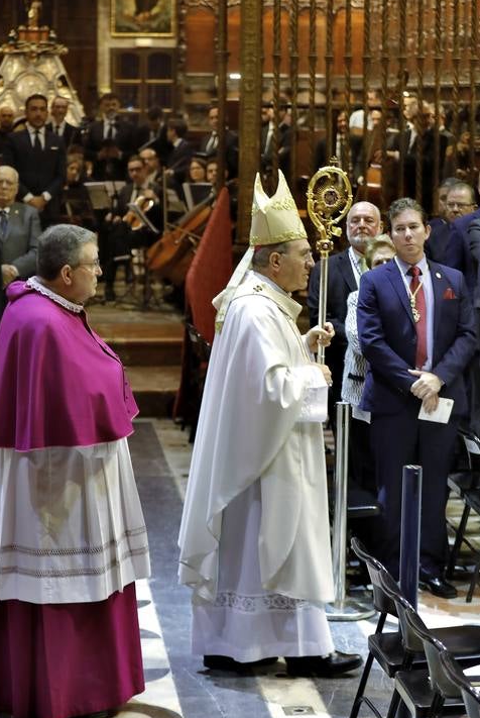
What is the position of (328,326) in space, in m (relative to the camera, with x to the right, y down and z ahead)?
(0.34, -0.13, 10.92)

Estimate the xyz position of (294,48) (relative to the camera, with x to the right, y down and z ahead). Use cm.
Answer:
(34, -189, 1721)

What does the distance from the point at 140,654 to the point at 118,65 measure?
2944 cm

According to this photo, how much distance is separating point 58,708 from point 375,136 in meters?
11.3

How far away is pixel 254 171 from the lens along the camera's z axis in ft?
57.3

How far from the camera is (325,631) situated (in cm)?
1066

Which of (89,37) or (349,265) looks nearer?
(349,265)

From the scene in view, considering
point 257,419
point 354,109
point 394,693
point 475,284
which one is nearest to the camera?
point 394,693

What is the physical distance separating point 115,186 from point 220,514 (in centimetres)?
1731

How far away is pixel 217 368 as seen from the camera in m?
10.7

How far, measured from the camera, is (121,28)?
39.0 m

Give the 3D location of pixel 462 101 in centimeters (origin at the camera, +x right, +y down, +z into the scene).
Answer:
(202, -233, 2552)

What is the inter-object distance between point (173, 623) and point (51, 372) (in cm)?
264

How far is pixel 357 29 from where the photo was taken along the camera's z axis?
1363 inches

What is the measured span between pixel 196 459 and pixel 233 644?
0.73 metres

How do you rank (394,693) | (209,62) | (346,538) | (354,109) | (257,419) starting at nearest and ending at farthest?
1. (394,693)
2. (257,419)
3. (346,538)
4. (354,109)
5. (209,62)

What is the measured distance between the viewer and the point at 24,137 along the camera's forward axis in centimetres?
2452

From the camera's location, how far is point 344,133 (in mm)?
17603

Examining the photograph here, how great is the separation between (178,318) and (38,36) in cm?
1277

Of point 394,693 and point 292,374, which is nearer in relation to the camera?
point 394,693

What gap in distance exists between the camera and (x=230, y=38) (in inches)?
1451

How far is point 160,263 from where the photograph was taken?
2228cm
